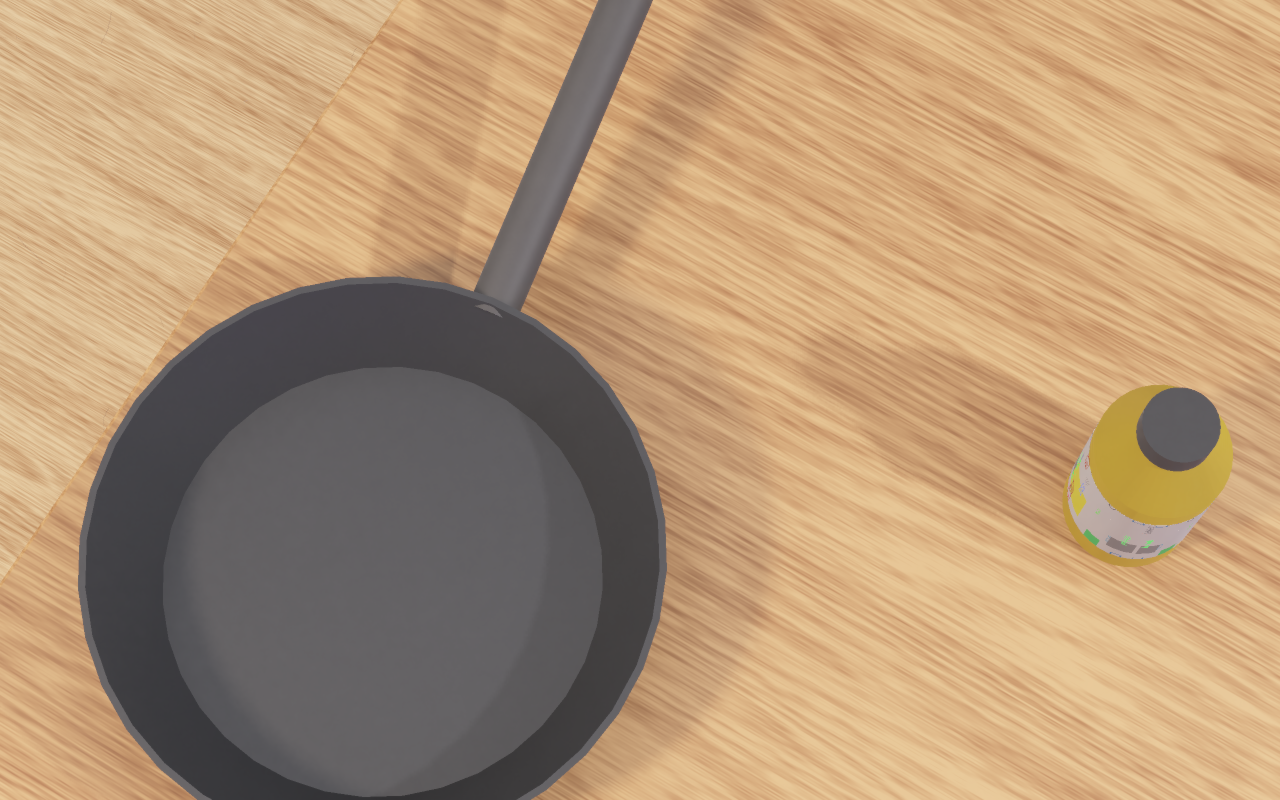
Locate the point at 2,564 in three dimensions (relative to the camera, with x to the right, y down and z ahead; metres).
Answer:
(-0.427, 0.110, 1.730)

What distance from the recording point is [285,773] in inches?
42.02

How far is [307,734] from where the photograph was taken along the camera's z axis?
3.517 feet

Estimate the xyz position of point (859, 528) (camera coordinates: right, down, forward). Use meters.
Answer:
(0.093, 0.055, 1.100)

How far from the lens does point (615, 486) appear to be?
3.550ft

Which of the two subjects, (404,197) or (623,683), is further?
(404,197)

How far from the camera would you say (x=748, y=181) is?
1147mm

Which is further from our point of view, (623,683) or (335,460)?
(335,460)

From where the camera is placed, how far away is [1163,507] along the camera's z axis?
1011mm

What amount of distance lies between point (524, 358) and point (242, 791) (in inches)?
8.43

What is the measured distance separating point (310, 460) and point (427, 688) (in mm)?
112

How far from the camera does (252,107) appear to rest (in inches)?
71.87

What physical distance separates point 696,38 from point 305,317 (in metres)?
0.223

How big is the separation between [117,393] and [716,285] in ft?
2.441

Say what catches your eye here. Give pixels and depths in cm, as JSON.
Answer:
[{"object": "bottle", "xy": [1147, 474], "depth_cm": 100.3}]

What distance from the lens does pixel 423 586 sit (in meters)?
1.090

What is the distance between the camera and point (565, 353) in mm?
1078
